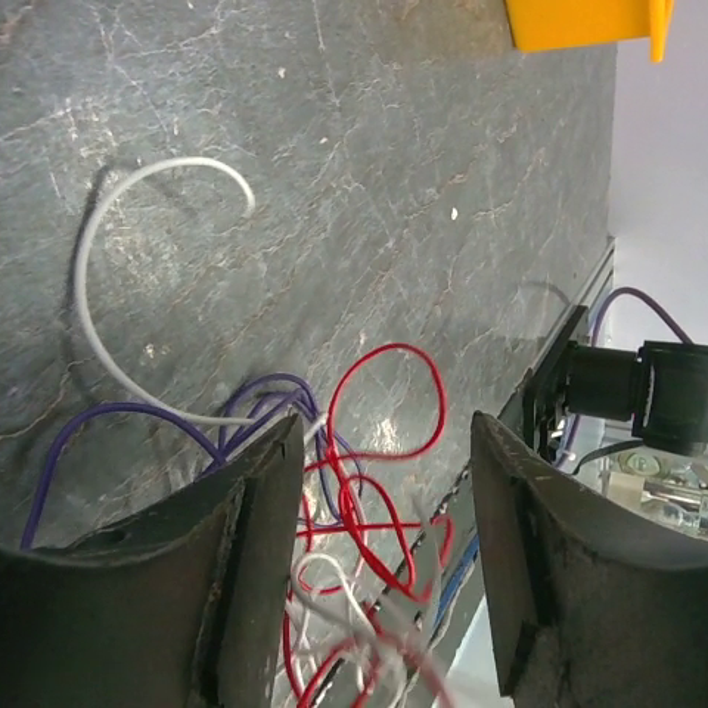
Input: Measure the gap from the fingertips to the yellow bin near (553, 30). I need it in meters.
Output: 0.269 meters
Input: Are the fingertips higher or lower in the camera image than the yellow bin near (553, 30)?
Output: lower
